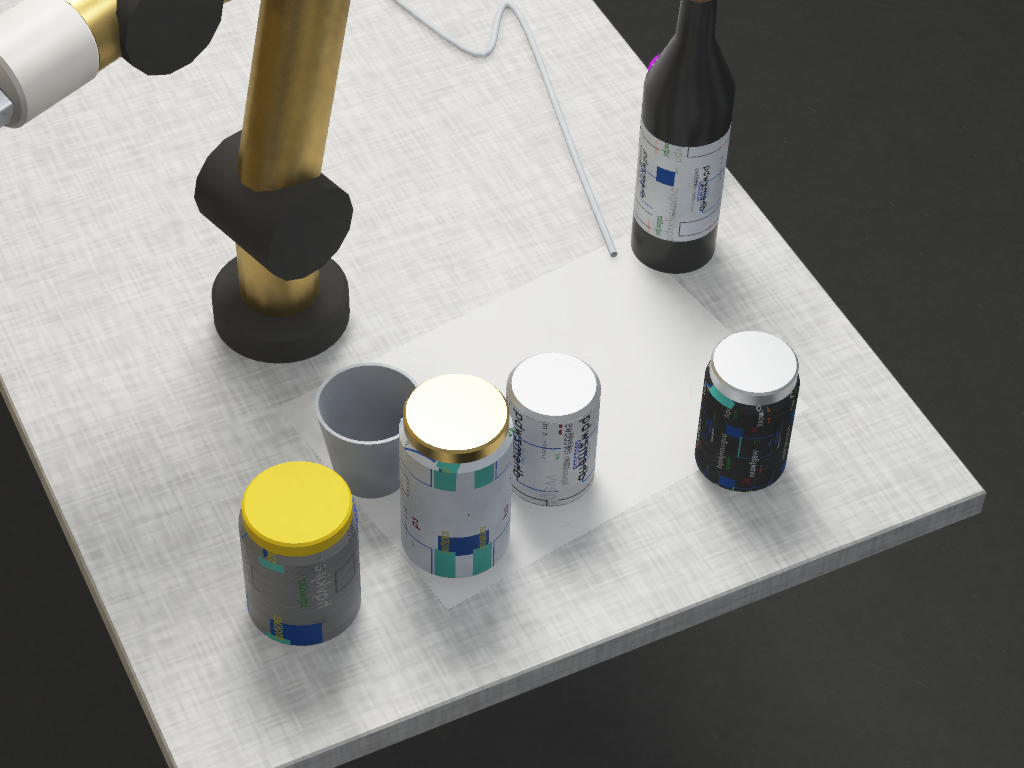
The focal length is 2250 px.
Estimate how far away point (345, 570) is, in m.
1.669
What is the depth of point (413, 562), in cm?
176.5
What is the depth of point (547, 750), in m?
2.529
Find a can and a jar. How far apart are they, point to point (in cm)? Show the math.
Can: pixel (553, 427), depth ≈ 173.6 cm
Jar: pixel (300, 553), depth ≈ 163.0 cm
Offset in the image plane ≈ 20.5 cm
Depth offset = 173.6 - 163.0 = 10.6 cm
Total distance = √(offset in the image plane² + depth offset²) = √(20.5² + 10.6²) = 23.1 cm
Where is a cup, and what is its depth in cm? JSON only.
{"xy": [364, 417], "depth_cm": 183.3}
